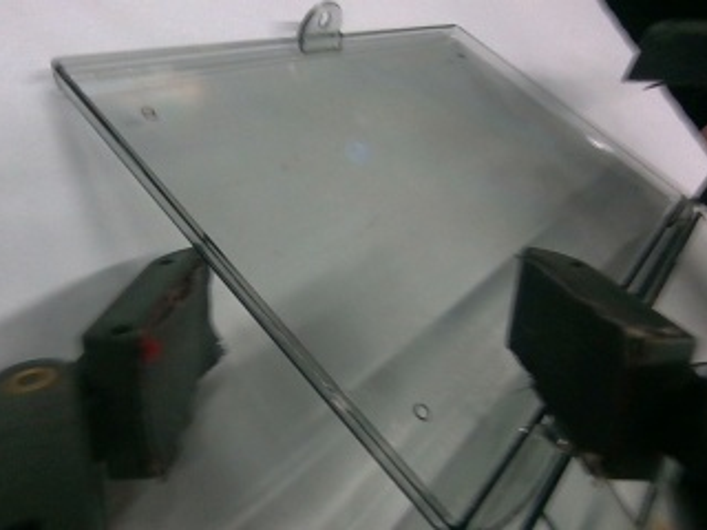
more distant of point (299, 239) / point (381, 484)	point (299, 239)
point (151, 40) distance to camera	0.129 m
farther from camera (point (531, 215) vs point (237, 343))	point (531, 215)
direct distance point (237, 343)–point (151, 40)	0.088 m
point-to-point distance point (299, 239)–point (381, 484)	0.064 m
